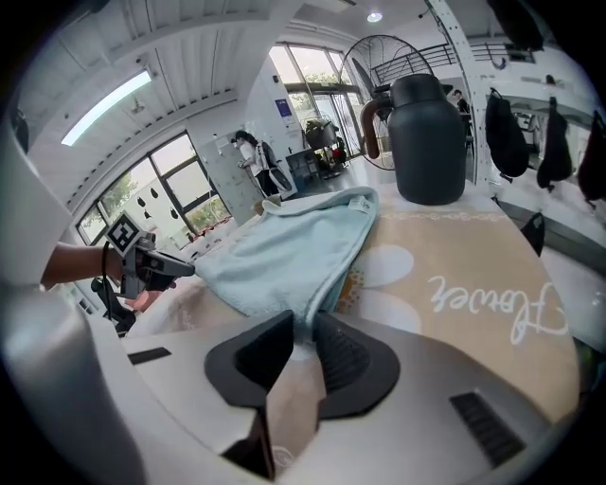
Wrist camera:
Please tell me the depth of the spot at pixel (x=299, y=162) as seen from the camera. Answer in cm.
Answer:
Close to 324.0cm.
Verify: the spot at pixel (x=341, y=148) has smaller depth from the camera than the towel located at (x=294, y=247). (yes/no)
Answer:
no
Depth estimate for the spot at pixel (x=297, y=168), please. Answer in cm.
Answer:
Around 323.3cm.
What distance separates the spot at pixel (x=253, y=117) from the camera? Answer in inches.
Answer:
About 97.3in from the camera.
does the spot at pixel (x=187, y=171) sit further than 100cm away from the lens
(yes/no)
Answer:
yes
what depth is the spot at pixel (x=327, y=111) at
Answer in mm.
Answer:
It's about 3629mm away.
